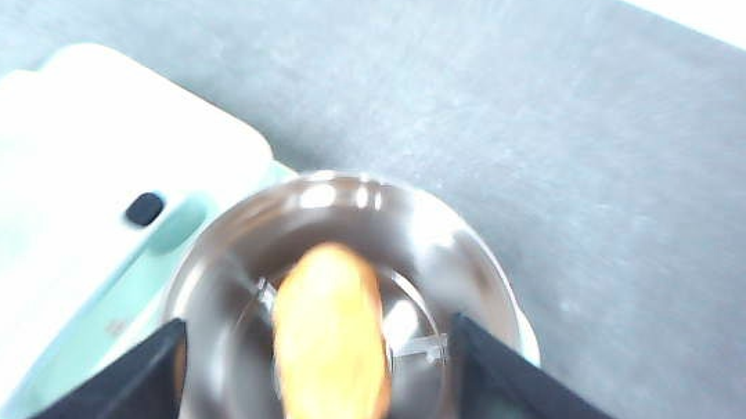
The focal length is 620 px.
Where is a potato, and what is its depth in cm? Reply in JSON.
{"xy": [328, 347], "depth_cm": 26.3}
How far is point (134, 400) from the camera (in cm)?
9.4
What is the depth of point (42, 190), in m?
0.356
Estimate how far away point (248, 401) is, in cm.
29.2
